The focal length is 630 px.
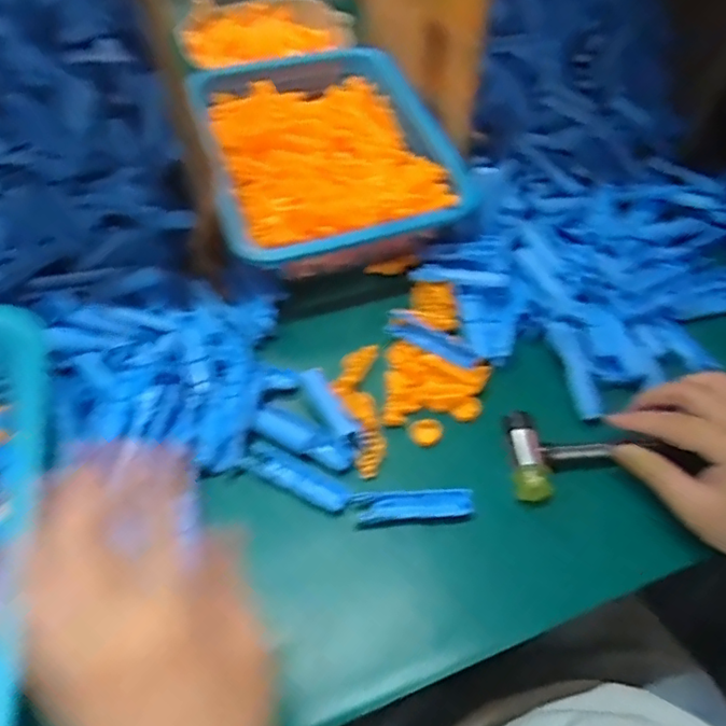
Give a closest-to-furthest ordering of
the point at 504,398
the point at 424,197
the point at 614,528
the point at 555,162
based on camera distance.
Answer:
1. the point at 614,528
2. the point at 504,398
3. the point at 424,197
4. the point at 555,162

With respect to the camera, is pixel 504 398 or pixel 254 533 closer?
pixel 254 533

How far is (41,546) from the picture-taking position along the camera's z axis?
257mm

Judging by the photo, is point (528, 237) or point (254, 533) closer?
point (254, 533)

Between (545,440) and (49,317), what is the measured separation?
0.37 meters

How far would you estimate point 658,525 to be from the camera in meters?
0.41

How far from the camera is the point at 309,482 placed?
1.434 ft

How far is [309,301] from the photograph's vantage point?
1.945 ft

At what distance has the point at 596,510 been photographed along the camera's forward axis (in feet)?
1.39

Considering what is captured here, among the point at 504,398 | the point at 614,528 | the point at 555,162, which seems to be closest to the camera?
the point at 614,528

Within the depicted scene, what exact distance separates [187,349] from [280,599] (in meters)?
0.19

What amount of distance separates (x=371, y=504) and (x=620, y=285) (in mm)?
287

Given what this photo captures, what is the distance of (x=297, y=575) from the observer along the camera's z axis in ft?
1.35

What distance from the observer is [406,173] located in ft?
1.85

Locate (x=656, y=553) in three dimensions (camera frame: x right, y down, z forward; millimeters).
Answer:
(192, 124, 411)

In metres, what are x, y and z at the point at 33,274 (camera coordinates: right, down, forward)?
(-0.265, -0.072, 0.502)

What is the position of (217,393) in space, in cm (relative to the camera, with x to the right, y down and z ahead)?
(-10.9, 2.3, 46.9)

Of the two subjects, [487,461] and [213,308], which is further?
[213,308]

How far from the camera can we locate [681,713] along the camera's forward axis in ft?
1.44

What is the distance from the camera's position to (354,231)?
1.674 feet

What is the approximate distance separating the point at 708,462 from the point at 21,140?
1.927ft

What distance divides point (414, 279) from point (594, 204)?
20.0 centimetres

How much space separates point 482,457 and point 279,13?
0.60 meters
